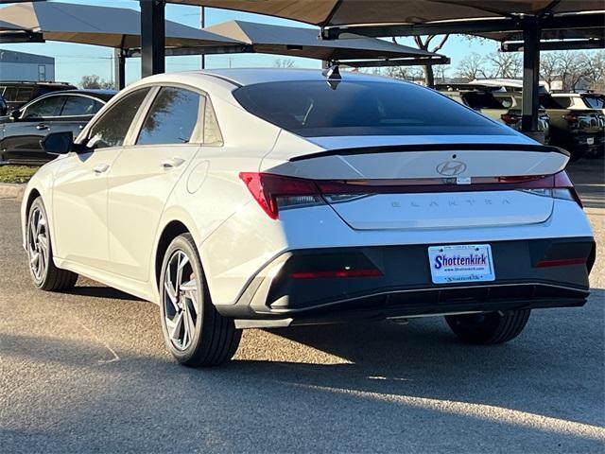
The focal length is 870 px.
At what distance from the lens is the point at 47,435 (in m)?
3.79

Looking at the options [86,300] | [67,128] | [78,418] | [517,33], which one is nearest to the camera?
[78,418]

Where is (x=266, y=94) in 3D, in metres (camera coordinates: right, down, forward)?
(-0.21, -0.76, 4.99)

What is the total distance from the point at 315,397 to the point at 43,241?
127 inches

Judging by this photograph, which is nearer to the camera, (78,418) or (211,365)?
(78,418)

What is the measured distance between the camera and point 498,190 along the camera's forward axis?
14.3 ft

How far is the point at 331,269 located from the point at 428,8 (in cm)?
1352

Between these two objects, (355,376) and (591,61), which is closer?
(355,376)

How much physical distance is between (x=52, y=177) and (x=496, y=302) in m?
3.65

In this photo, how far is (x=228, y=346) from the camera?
4.63 meters

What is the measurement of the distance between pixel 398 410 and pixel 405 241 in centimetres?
81

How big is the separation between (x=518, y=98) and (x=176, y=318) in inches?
744

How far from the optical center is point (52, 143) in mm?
6180

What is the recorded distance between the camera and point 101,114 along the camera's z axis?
20.6 ft

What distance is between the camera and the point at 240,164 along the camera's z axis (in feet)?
14.3

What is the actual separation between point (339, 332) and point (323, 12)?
12.8 meters

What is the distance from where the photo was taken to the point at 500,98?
2209 cm

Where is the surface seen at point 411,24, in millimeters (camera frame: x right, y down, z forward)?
(2324, -4315, 18547)

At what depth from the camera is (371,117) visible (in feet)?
15.6

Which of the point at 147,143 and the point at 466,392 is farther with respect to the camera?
the point at 147,143

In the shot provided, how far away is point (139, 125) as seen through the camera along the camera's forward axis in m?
5.61

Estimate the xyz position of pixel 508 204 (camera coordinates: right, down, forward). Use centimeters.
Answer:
(103, -11, 435)

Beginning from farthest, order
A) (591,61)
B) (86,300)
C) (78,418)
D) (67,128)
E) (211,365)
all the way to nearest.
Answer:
(591,61) > (67,128) > (86,300) > (211,365) > (78,418)
